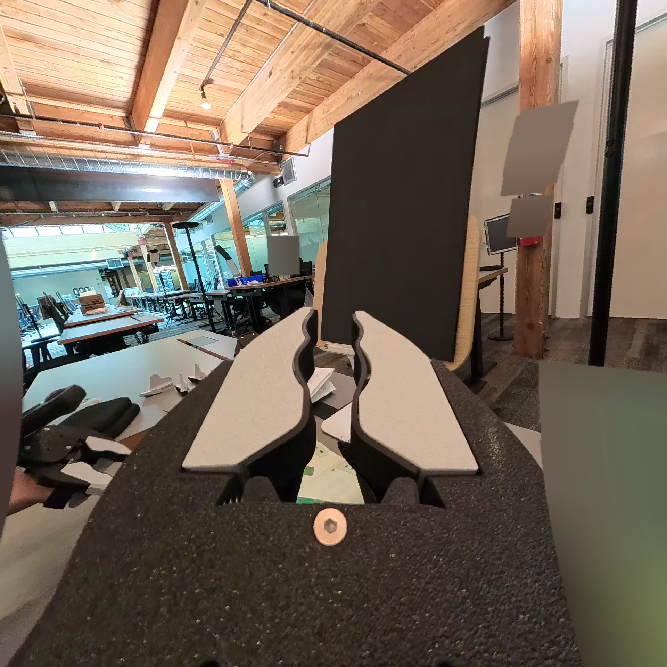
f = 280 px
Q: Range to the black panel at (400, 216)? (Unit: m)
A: Roughly 0.451 m from the viewpoint.
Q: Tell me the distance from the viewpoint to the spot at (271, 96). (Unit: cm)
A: Roughly 361.7 cm.
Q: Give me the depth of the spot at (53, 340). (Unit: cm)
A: About 246.5 cm from the camera.
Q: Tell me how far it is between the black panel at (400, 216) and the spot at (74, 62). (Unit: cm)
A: roughly 478.3 cm
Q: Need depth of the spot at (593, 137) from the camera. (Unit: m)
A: I'd estimate 2.534 m.
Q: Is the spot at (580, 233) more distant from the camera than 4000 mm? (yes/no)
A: no
